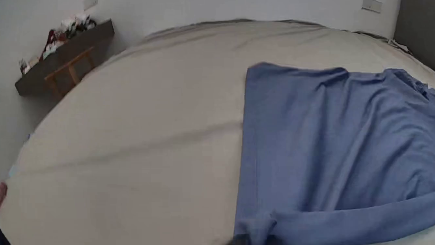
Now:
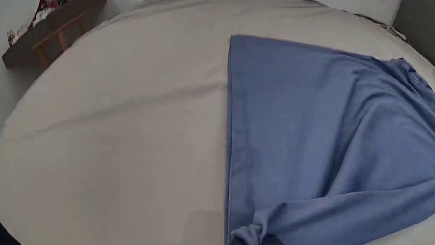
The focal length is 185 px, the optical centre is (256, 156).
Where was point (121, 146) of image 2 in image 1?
[130, 187]
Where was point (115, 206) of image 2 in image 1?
[125, 244]
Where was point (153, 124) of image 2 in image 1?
[158, 166]
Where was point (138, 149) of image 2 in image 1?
[145, 192]
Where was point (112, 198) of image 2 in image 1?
[122, 235]
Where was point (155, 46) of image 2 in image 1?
[162, 85]
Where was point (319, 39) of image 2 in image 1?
[320, 64]
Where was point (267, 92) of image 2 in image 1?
[266, 130]
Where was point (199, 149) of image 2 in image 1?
[200, 193]
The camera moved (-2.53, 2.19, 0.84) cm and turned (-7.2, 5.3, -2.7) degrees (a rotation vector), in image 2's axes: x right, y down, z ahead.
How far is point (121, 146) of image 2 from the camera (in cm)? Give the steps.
Same point in image 1: (130, 187)
Lens distortion: too large to triangulate
Depth ≈ 20.2 cm
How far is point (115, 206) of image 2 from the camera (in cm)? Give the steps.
Same point in image 1: (125, 244)
Lens distortion: too large to triangulate
Depth ≈ 15.9 cm
